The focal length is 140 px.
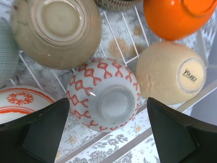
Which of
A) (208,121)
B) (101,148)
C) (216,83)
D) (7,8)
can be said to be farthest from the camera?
(208,121)

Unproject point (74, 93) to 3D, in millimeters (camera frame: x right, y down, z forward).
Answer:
(-44, 16, 180)

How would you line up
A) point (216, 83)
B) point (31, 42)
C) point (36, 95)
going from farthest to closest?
point (216, 83) > point (36, 95) > point (31, 42)

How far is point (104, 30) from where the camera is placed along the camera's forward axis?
10.04 inches

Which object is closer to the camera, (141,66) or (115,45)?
(141,66)

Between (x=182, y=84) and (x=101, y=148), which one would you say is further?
(x=101, y=148)

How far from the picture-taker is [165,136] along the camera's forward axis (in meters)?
0.099

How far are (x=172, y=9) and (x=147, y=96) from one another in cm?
12.6

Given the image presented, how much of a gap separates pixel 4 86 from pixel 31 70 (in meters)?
0.046

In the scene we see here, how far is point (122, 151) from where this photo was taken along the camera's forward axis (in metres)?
0.188

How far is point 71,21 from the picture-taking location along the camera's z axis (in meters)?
0.138

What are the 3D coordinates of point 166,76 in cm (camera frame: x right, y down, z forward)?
(7.7, -0.7, 18.6)

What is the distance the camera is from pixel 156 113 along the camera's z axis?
0.118 m

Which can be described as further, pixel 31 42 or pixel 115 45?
pixel 115 45

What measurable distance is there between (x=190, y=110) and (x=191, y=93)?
20.6 centimetres

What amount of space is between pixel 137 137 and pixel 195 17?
0.185 m

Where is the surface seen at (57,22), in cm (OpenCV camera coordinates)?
(-5.0, -5.7, 13.5)

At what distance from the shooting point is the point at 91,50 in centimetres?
16.9

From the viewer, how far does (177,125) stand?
0.267ft

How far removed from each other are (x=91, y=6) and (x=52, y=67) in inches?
3.22

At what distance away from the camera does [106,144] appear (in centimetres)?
29.8

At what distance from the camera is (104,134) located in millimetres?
231

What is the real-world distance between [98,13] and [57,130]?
0.133 m
